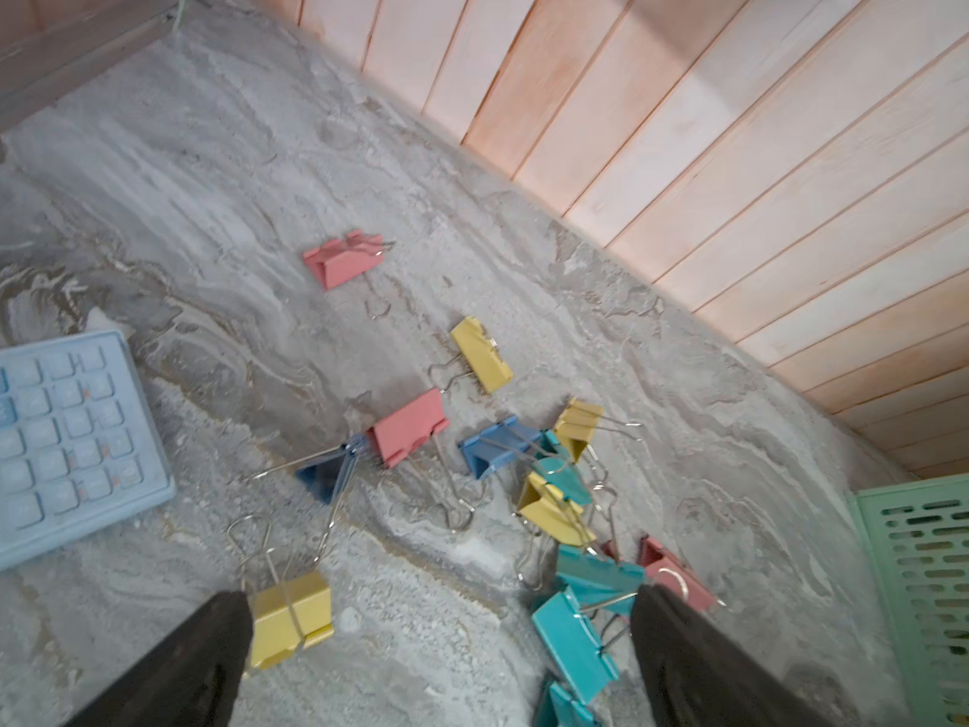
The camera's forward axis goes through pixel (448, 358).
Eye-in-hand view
Measured from the camera, what are the coordinates of the calculator along x forward, y left, z up? Please use millimeters.

154, 160, -30

